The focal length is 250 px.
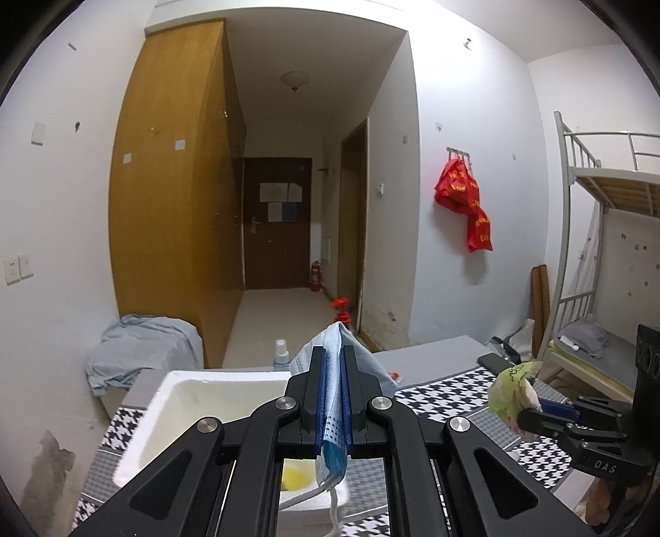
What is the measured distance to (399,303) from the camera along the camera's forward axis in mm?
1680

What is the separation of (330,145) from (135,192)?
2784mm

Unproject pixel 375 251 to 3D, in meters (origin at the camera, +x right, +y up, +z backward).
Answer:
(0.356, 0.289, -2.038)

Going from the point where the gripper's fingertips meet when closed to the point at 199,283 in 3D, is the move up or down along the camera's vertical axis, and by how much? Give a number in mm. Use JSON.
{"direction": "up", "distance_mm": 57}

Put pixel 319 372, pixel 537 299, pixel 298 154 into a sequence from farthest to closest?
1. pixel 298 154
2. pixel 537 299
3. pixel 319 372

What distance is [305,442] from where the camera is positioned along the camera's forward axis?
0.214 ft

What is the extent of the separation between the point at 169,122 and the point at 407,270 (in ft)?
5.663

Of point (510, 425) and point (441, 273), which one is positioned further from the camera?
point (441, 273)

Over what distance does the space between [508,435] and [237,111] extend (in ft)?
10.822

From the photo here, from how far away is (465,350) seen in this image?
2.084ft

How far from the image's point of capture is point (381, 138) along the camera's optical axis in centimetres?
173.3

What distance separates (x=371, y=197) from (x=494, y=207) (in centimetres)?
101.7

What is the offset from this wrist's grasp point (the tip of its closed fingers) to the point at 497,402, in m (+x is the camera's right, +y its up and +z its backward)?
(0.133, -0.058, -0.027)

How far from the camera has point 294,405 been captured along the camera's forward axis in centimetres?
7.8

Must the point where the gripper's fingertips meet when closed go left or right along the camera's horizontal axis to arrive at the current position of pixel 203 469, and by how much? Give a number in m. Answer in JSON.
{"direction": "left", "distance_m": 0.034}

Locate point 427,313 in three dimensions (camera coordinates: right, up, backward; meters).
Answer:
(0.627, -0.172, -1.572)

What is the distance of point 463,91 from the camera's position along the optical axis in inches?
48.42

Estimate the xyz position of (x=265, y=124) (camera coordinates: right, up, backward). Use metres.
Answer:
(-1.023, 2.516, -3.255)

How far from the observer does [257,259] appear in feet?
12.505

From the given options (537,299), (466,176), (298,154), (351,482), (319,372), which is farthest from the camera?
(298,154)

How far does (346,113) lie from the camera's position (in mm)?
2475

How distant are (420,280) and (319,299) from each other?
2159 mm

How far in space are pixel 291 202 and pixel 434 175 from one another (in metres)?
2.759

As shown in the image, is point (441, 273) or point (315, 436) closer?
point (315, 436)

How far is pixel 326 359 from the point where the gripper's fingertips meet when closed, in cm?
1.8

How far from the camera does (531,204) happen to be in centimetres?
162.0

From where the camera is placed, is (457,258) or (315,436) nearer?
(315,436)
